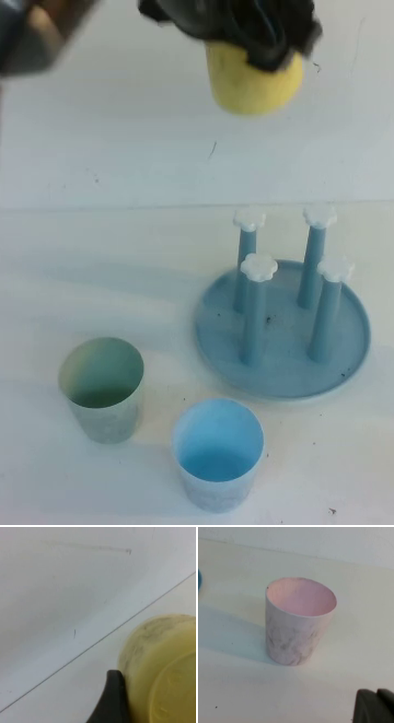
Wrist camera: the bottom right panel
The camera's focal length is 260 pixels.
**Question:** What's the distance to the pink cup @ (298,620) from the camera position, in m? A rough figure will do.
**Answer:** Depth: 0.25 meters.

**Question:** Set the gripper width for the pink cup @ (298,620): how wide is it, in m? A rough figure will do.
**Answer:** The pink cup @ (298,620): about 0.07 meters.

